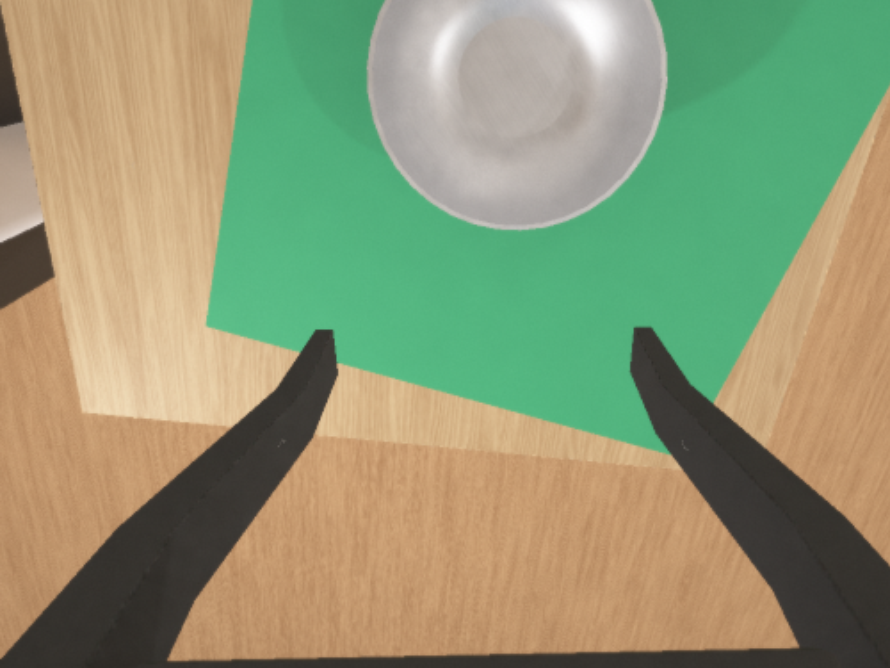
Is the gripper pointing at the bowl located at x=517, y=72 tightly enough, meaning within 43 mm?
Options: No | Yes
No
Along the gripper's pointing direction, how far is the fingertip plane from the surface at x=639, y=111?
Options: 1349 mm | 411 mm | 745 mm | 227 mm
227 mm
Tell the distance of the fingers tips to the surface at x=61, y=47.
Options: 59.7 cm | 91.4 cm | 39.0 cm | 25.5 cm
39.0 cm
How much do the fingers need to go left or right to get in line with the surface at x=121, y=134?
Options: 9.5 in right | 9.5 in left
9.5 in left
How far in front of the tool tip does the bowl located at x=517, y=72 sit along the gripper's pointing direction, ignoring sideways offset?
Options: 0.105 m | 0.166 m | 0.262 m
0.262 m
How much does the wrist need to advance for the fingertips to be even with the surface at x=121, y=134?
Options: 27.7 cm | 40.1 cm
27.7 cm
